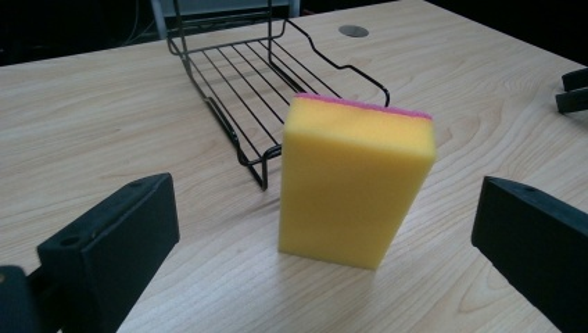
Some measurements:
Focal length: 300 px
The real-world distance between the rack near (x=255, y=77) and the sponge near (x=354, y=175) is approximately two hundred sixty-three millimetres.
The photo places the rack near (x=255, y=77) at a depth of three hundred seventy-one millimetres.
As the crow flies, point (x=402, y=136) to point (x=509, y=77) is three hundred ninety-one millimetres.
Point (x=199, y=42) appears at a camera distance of four hundred twenty-four millimetres.
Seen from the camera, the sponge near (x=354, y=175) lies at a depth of one hundred forty-seven millimetres.
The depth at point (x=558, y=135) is three hundred thirty millimetres.
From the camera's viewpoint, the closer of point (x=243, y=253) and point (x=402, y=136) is point (x=402, y=136).
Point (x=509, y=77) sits four hundred sixteen millimetres from the camera.
